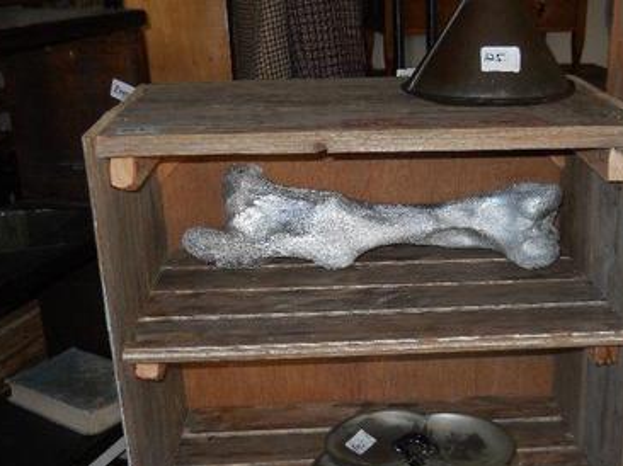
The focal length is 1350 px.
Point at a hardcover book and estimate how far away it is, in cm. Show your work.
Position in the image: (70, 392)
Opposite edges: (9, 380), (118, 400)
Span in pixels = sqrt((118 - 9)^2 + (400 - 380)^2) = 111 px
Actual span: about 14.7 cm
Depth = focal length * actual span / span in pixels = 1350 * 14.7 / 111 = 178.8 cm
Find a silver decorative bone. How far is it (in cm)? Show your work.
Position in the image: (373, 223)
Opposite edges: (186, 233), (554, 223)
Span in pixels = sqrt((554 - 186)^2 + (233 - 223)^2) = 368 px
Actual span: about 42.3 cm
Depth = focal length * actual span / span in pixels = 1350 * 42.3 / 368 = 155.2 cm
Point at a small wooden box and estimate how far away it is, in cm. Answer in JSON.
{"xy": [371, 313], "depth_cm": 144.9}
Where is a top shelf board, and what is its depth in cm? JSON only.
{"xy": [351, 119], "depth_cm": 136.8}
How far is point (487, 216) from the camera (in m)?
1.562
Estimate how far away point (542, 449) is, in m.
1.653
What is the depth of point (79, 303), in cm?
193.2
